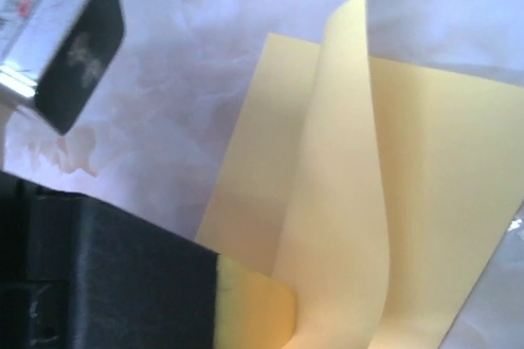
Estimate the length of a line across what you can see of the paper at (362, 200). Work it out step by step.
Actual size ≈ 9.2 cm
Endpoints: (234, 136), (485, 262)
Size in the image = √((485 − 234)² + (262 − 136)²) = 281 px
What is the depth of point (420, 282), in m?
0.12
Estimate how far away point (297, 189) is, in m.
0.14
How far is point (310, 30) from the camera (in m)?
0.14
